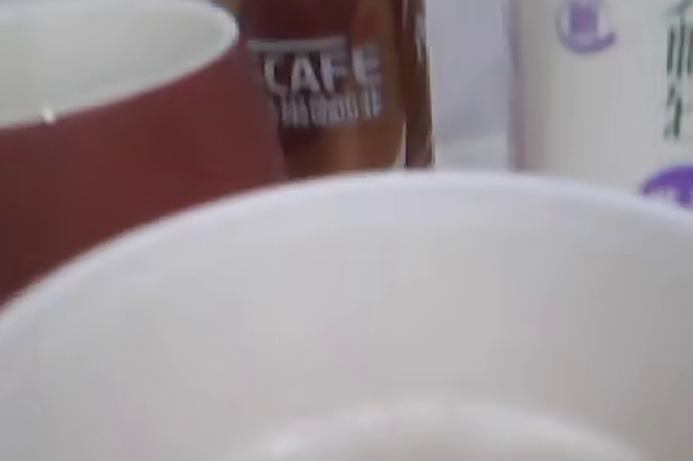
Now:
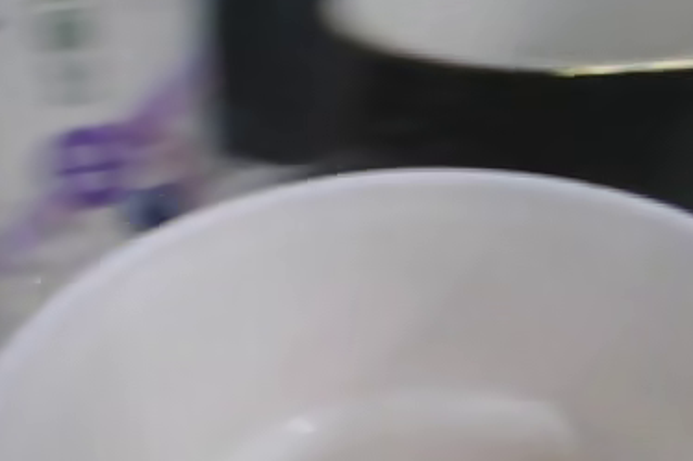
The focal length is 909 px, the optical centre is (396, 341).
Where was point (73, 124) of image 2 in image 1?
[681, 163]
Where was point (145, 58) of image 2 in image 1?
out of view
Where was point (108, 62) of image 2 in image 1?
out of view
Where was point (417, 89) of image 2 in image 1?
out of view
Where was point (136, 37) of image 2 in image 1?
out of view
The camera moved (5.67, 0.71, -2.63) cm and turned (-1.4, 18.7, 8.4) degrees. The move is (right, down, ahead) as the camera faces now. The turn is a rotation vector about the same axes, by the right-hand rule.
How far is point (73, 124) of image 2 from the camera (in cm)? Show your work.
Match in image 1: (681, 163)
Lens distortion: small
With the camera's turn undone = (681, 163) rotated by (1.4, -18.7, -8.4) degrees = (348, 131)
Parallax in x = 348 - 73 = 275 px
Pixels from centre = 348 - 396 = -48 px
Depth = (focal length · move right - pixels from centre · move ahead) / parallax = (909 · 5.67 - (-48) · (-2.63)) / 275 = (5154.03 - 126.24) / 275 = 5027.79 / 275 = 18.3 cm
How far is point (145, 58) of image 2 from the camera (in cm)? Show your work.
Match in image 1: out of view, so can't triangulate
Depth by eye ≈ 19.0 cm
